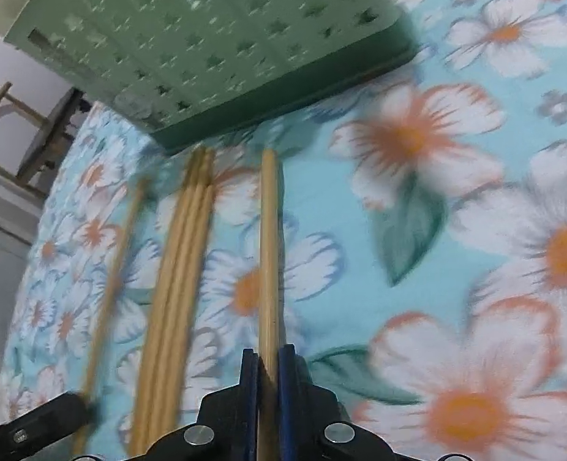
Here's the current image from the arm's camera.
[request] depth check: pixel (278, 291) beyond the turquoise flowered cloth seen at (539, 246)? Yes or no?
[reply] yes
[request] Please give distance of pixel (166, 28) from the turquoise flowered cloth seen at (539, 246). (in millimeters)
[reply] 172 mm
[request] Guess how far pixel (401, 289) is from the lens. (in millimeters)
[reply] 112 mm
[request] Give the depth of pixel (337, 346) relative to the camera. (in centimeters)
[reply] 11.5 cm
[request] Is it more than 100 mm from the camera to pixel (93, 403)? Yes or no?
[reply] yes
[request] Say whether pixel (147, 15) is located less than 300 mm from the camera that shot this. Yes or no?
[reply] yes
